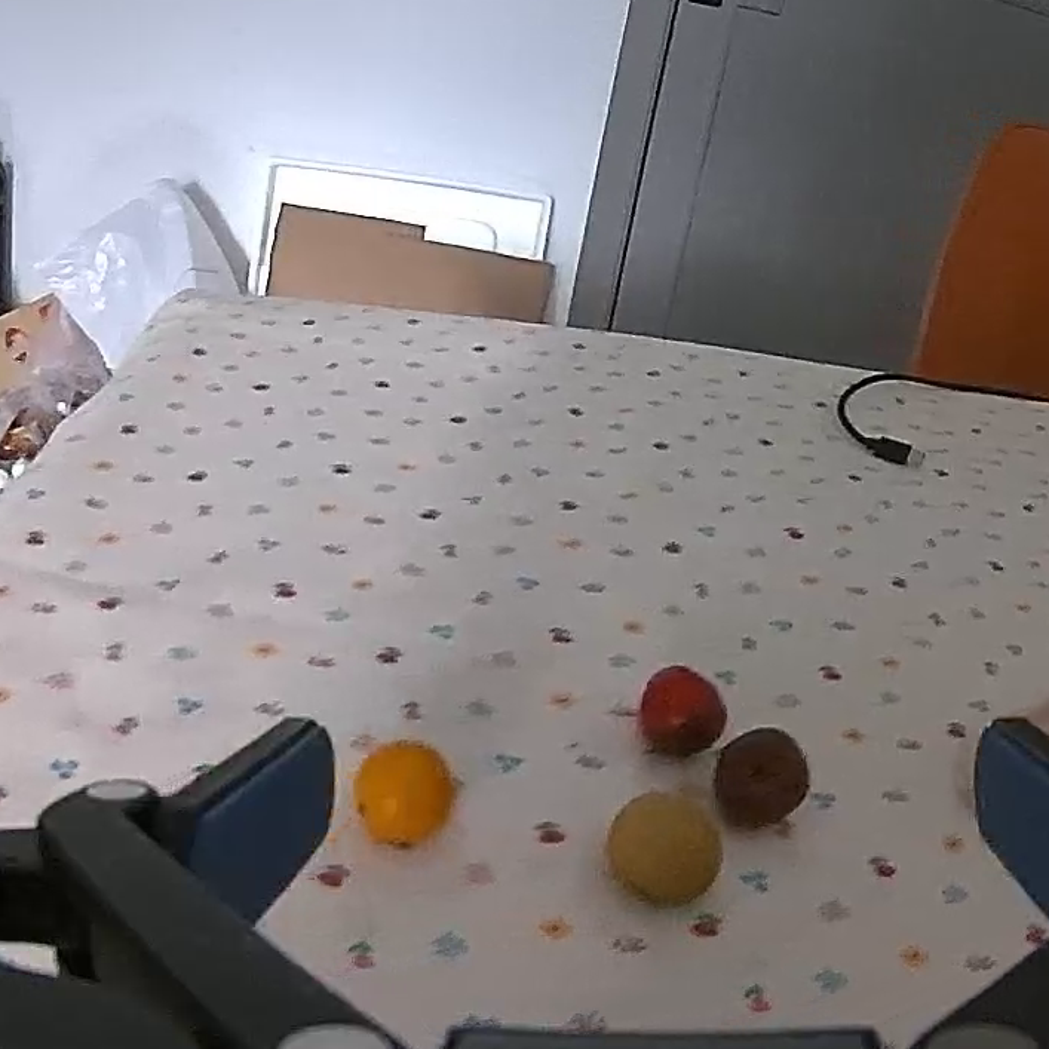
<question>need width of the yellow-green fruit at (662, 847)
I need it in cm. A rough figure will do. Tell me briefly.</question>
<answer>Something like 3cm.</answer>
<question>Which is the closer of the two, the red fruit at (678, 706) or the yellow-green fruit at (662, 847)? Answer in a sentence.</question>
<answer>The closer one is the yellow-green fruit.</answer>
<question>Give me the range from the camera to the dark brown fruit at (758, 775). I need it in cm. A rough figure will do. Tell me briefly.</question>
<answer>Roughly 28cm.</answer>
